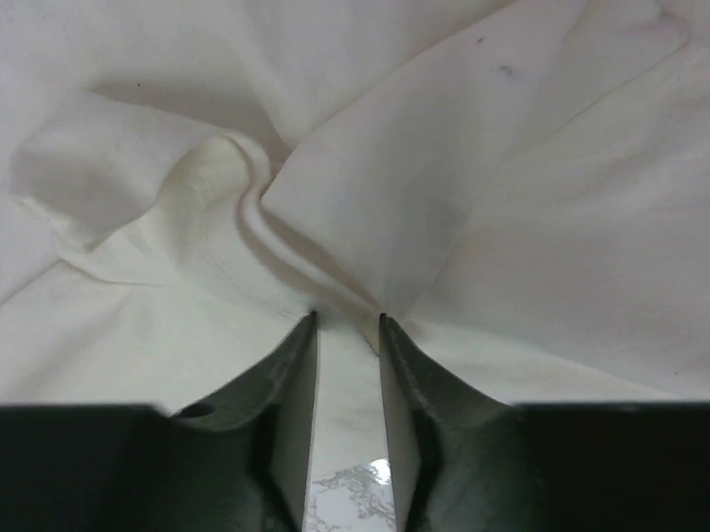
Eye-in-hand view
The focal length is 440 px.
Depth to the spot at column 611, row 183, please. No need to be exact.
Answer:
136 millimeters
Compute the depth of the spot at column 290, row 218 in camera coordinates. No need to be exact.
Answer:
138 millimeters
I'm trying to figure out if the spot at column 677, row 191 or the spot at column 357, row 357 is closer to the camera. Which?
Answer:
the spot at column 677, row 191
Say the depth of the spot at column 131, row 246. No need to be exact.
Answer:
162 millimeters
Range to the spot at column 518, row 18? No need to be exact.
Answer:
117 millimeters
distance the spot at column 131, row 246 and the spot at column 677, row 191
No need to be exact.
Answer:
187 millimeters
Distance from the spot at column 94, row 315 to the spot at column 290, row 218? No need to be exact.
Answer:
115 millimeters
